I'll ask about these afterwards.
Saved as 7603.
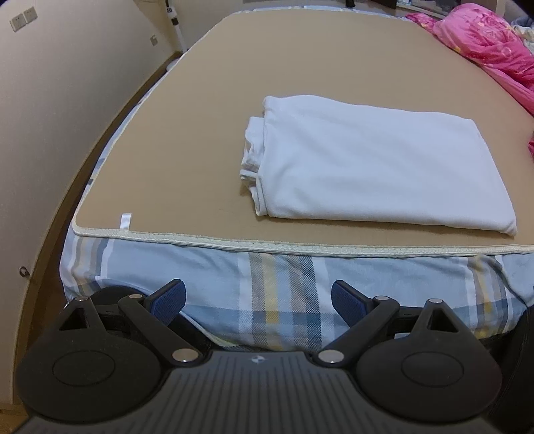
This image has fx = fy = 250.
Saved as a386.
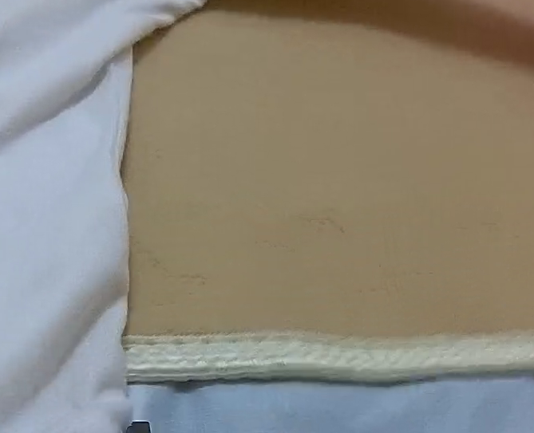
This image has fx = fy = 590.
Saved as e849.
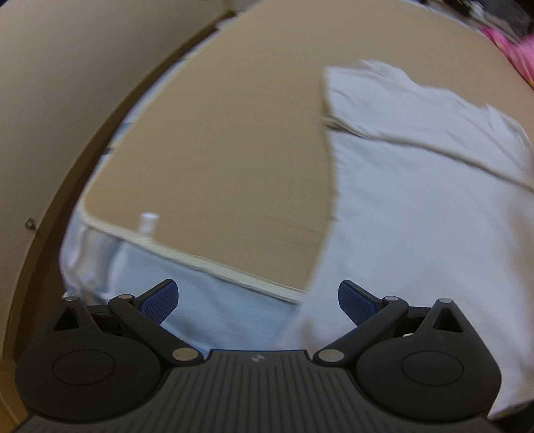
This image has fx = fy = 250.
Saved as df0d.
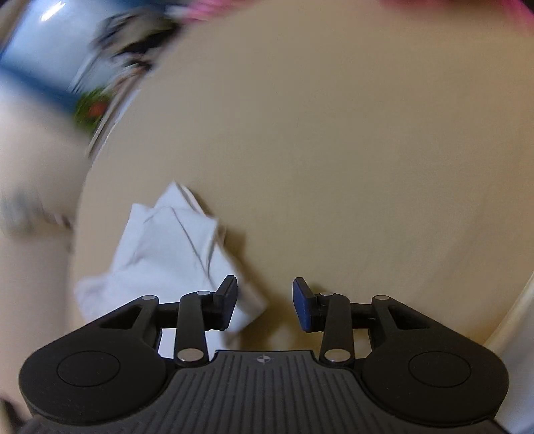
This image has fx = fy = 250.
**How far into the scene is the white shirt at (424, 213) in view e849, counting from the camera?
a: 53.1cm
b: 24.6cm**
b: 24.6cm

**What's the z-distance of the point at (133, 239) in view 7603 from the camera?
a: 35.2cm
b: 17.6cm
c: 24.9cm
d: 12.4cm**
a: 35.2cm

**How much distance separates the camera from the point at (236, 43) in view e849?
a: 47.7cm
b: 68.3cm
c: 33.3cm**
a: 47.7cm

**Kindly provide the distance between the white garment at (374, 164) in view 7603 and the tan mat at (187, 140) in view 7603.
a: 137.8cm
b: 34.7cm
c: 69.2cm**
b: 34.7cm

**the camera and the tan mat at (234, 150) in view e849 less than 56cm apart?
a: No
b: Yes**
b: Yes

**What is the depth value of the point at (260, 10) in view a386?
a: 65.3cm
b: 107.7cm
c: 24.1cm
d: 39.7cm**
d: 39.7cm

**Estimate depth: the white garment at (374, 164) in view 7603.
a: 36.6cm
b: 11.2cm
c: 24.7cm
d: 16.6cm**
a: 36.6cm

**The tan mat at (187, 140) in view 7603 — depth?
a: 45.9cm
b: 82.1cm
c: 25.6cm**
a: 45.9cm

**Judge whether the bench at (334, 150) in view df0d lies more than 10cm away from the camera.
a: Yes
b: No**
a: Yes

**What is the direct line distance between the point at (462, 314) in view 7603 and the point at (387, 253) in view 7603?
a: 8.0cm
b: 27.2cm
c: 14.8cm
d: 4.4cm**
c: 14.8cm

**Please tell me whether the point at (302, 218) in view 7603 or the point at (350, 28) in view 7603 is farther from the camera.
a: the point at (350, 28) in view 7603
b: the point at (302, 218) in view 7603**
a: the point at (350, 28) in view 7603

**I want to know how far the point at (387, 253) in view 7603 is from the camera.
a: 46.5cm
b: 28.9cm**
b: 28.9cm

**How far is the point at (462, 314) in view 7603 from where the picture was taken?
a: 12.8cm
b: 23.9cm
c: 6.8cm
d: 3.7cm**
b: 23.9cm

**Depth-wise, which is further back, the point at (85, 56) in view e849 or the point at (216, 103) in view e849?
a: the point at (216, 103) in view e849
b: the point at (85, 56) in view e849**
b: the point at (85, 56) in view e849

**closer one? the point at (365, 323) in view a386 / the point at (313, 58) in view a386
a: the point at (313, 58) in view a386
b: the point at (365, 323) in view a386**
b: the point at (365, 323) in view a386

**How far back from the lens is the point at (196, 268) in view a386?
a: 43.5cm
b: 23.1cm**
b: 23.1cm

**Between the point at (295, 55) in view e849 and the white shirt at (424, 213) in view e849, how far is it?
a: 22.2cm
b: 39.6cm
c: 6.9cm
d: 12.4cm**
b: 39.6cm

